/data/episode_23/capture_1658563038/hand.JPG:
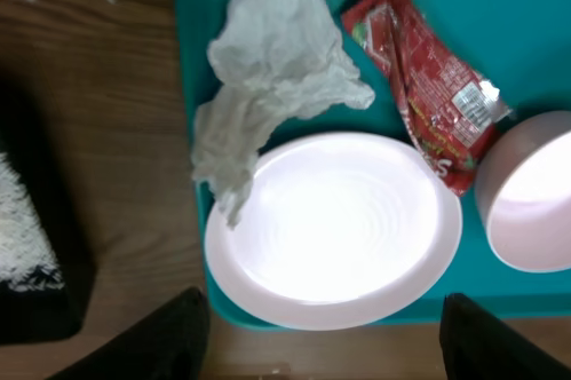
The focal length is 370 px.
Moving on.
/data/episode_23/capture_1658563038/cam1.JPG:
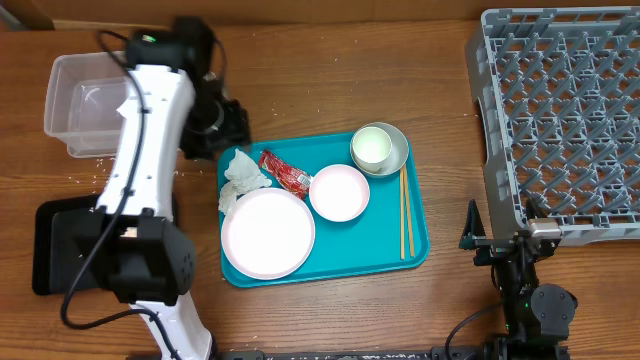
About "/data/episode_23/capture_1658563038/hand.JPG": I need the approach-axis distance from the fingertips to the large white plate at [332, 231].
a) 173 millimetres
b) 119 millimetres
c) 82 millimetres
a
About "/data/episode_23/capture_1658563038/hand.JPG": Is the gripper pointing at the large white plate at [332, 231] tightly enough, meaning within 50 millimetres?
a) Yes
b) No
b
